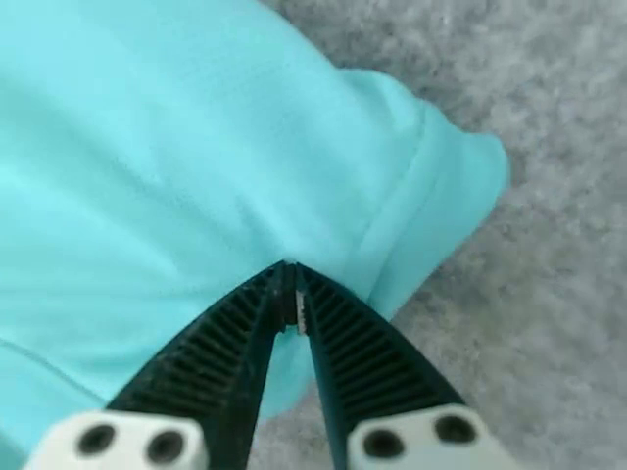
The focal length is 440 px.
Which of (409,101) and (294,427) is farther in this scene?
(294,427)

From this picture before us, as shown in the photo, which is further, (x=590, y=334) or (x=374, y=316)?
(x=590, y=334)

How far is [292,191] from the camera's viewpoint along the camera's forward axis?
11.1 centimetres

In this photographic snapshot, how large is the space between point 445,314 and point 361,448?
0.220 feet

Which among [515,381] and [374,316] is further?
[515,381]

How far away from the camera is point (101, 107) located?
105 millimetres

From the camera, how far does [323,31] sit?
0.317 feet

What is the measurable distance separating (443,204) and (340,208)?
0.03 m

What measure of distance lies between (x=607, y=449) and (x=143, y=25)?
194 millimetres

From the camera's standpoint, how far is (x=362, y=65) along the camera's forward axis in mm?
100

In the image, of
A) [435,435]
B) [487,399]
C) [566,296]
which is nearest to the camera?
[435,435]

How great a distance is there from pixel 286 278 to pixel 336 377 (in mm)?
36

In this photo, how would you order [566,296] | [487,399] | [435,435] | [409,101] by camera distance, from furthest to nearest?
[487,399] > [566,296] > [409,101] > [435,435]

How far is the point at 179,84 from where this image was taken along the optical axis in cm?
10.1

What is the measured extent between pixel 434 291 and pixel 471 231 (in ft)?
0.08

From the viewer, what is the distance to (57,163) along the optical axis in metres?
0.11

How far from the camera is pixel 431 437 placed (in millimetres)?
74

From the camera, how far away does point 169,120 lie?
0.345 feet

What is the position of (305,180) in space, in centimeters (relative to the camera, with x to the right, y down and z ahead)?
(-0.1, -1.2, 11.0)

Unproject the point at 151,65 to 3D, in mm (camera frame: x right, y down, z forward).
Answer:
(-35, -36, 99)

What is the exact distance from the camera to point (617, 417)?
0.15 metres

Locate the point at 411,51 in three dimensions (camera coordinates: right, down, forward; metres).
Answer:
(0.023, -0.039, 0.098)

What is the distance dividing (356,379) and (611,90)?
0.278ft
